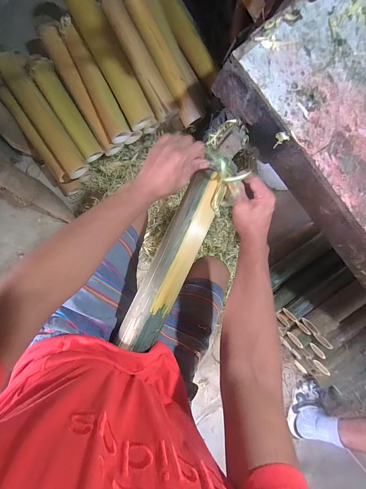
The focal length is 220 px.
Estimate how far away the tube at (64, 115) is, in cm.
71.5
